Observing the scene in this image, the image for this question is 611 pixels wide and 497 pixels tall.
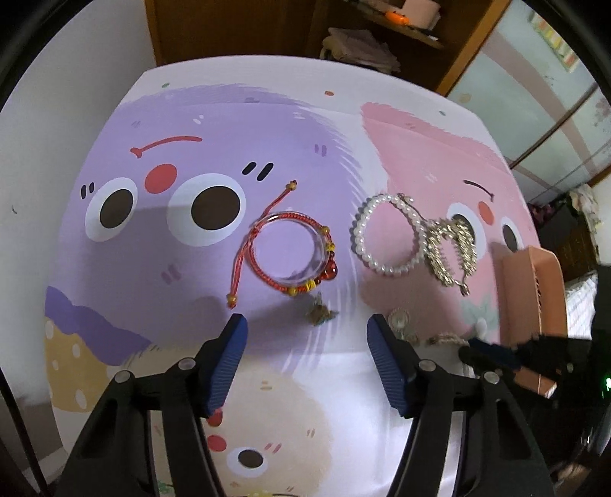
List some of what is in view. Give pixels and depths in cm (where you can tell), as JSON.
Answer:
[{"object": "pearl bracelet", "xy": [385, 233]}, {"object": "table", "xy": [114, 267], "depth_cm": 14.5}, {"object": "red cord bracelet", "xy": [290, 254]}, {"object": "small charm", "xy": [320, 313], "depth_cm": 16.2}]

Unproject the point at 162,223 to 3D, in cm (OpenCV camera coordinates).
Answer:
(-11.3, -2.9, 16.3)

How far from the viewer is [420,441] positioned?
42 mm

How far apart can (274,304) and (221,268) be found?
45 millimetres

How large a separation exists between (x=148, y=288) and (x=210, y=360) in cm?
10.6

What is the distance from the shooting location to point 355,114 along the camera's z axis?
239mm

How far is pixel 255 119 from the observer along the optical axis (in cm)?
21.1

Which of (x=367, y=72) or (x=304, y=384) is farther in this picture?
(x=367, y=72)

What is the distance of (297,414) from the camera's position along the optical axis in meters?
0.137

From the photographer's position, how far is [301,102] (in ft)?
0.759

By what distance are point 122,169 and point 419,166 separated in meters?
0.320

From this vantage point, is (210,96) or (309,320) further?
(210,96)

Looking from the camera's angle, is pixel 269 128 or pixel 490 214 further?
pixel 490 214

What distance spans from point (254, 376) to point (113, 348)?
0.114m

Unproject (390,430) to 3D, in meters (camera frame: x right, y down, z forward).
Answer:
(0.068, 0.134, 0.140)

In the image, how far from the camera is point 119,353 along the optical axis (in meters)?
0.126

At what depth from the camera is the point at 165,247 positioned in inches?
6.21

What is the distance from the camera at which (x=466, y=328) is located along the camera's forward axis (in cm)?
17.7
